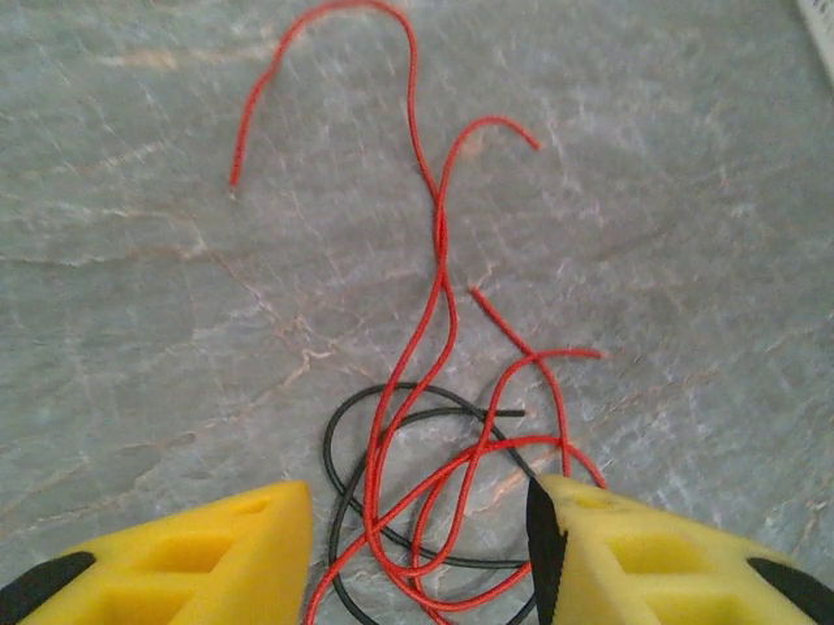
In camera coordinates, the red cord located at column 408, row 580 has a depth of 204 millimetres.
